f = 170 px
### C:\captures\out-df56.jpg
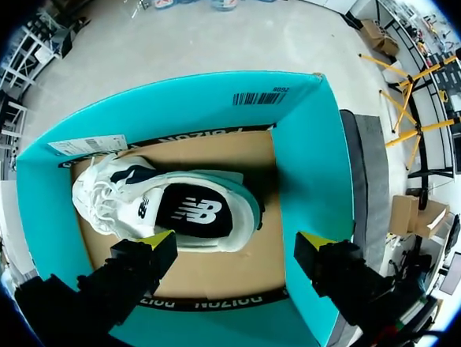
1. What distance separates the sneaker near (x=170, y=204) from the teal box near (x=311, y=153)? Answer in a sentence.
The 3D distance between the sneaker near (x=170, y=204) and the teal box near (x=311, y=153) comes to 166 millimetres.
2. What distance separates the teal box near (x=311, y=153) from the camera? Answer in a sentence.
The teal box near (x=311, y=153) appears at a camera distance of 133 millimetres.
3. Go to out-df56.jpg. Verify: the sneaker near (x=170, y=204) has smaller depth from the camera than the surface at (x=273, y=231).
Yes
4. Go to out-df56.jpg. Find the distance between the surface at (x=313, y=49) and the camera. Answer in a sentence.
The surface at (x=313, y=49) lies at roughly 259 millimetres from the camera.
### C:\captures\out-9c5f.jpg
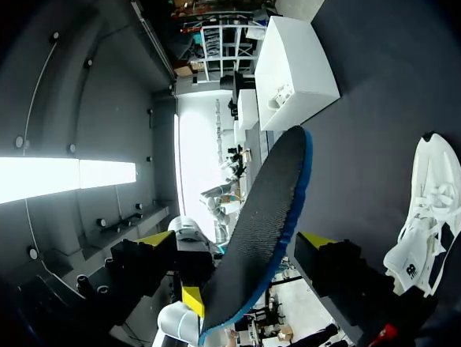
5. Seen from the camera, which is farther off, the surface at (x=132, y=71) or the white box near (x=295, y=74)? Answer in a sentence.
Between the surface at (x=132, y=71) and the white box near (x=295, y=74), the one lying at greater depth is the surface at (x=132, y=71).
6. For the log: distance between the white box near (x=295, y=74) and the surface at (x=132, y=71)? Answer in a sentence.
The distance of the white box near (x=295, y=74) from the surface at (x=132, y=71) is about 4425 millimetres.
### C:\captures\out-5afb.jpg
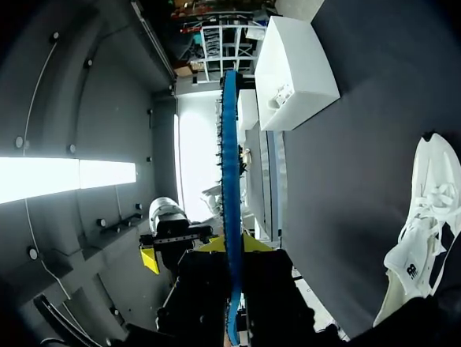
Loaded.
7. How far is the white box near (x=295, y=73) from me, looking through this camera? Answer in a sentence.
Looking through the camera, the white box near (x=295, y=73) is about 317 millimetres away.
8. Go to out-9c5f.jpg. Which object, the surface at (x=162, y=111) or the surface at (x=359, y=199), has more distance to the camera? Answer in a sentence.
Comparing how far the surface at (x=162, y=111) and the surface at (x=359, y=199) are from the camera, the farther is the surface at (x=162, y=111).
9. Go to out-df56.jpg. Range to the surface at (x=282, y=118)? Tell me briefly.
The depth of the surface at (x=282, y=118) is 183 millimetres.
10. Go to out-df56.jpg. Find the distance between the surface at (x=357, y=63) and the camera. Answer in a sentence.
Looking through the camera, the surface at (x=357, y=63) is about 265 millimetres away.
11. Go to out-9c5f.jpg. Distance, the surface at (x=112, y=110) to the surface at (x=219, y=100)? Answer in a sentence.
The surface at (x=112, y=110) and the surface at (x=219, y=100) are 3034 millimetres apart.
